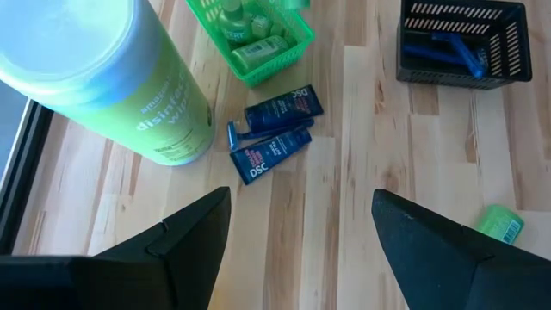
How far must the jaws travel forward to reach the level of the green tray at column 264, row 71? 286 millimeters more.
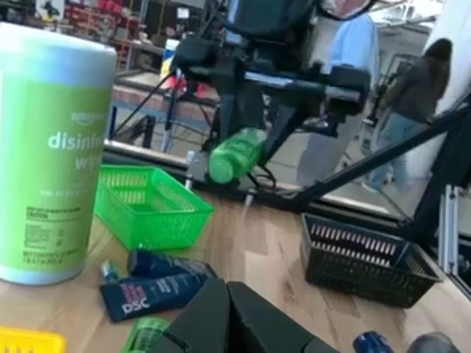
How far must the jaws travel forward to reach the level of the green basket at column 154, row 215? 370 millimeters more.
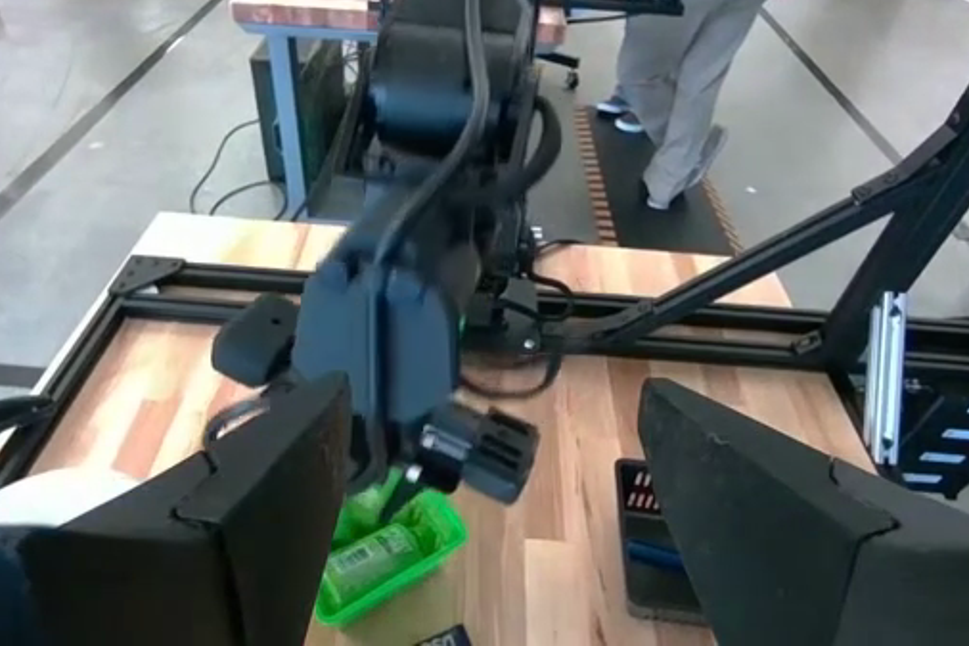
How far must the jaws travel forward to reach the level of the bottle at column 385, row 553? 249 millimeters more.
